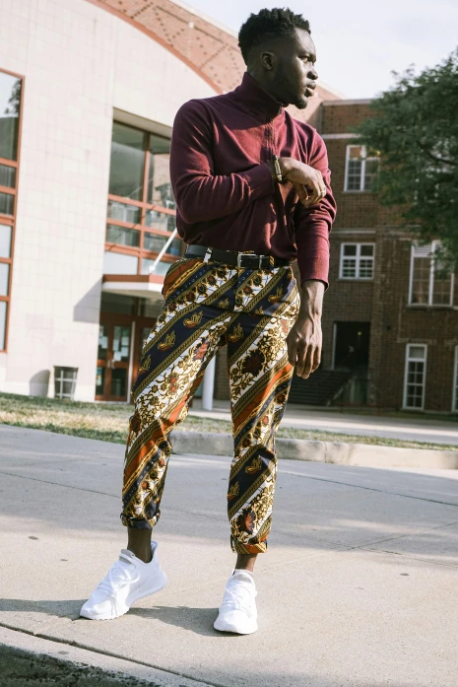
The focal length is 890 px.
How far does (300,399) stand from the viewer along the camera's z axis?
32090mm

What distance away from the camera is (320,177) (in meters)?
3.21

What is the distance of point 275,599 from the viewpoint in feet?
10.8

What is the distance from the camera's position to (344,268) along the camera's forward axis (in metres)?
34.0

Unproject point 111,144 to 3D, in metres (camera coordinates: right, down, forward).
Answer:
(-3.06, -5.19, 23.27)

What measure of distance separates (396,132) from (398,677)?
22.9 meters

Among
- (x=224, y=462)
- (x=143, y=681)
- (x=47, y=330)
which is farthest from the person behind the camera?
(x=47, y=330)

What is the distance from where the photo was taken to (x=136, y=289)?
73.1 feet

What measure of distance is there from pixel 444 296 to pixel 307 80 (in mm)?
30238

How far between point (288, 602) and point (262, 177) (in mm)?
1545

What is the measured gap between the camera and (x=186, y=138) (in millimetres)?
3115

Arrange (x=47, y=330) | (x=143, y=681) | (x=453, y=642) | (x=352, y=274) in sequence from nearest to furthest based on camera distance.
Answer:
1. (x=143, y=681)
2. (x=453, y=642)
3. (x=47, y=330)
4. (x=352, y=274)

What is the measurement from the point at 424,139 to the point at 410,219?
220 cm

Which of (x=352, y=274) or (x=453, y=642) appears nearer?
(x=453, y=642)

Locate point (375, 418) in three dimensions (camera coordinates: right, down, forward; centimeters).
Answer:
(429, 219, 2590)

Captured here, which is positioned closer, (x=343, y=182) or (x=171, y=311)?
(x=171, y=311)

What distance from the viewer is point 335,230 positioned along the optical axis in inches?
1326

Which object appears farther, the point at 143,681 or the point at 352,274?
the point at 352,274

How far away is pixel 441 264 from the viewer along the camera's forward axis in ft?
104

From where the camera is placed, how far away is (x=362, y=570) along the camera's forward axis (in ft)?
12.8

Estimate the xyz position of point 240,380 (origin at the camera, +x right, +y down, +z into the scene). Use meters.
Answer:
(0.04, 0.13, 3.11)

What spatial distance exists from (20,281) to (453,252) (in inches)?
477

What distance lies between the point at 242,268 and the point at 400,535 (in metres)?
2.35
